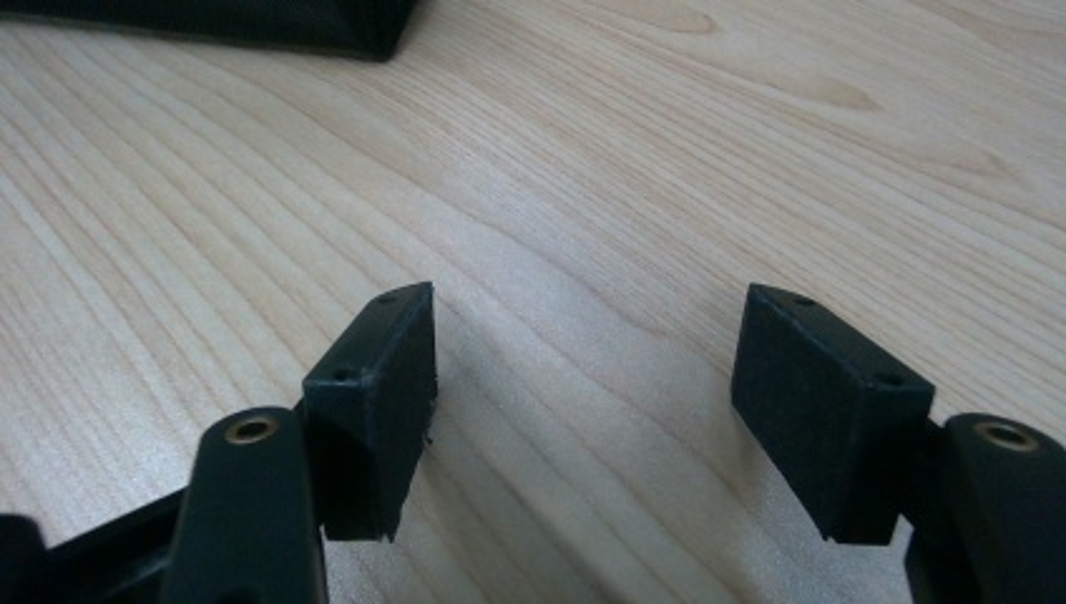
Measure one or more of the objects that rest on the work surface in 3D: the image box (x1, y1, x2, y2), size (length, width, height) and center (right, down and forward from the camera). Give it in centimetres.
black plastic object: [732, 284, 935, 544]; [4.0, 1.2, 3.5]; [4.4, 1.7, 8.6] cm

